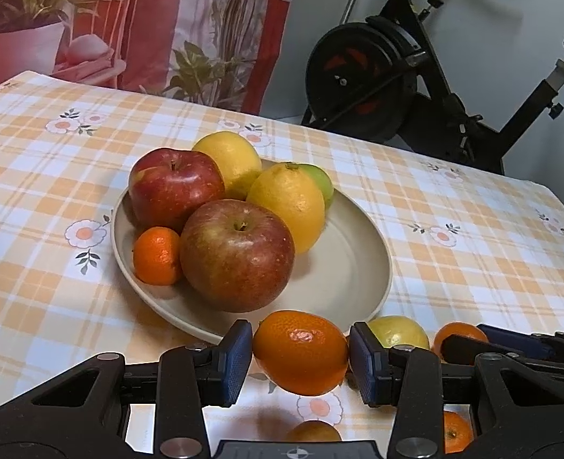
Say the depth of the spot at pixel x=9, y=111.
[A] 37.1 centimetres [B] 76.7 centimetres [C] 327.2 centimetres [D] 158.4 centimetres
[A] 37.1 centimetres
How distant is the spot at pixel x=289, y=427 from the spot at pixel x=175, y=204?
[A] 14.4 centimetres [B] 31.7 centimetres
[A] 14.4 centimetres
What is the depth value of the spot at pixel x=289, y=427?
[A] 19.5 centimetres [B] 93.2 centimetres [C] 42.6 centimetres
[A] 19.5 centimetres
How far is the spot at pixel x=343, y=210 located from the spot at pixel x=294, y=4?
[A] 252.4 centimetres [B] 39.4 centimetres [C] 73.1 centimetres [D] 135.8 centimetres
[D] 135.8 centimetres
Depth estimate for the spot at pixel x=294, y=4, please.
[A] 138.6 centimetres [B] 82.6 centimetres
[A] 138.6 centimetres
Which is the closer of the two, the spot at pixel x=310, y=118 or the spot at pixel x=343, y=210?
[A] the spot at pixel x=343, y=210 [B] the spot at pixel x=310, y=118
[A] the spot at pixel x=343, y=210
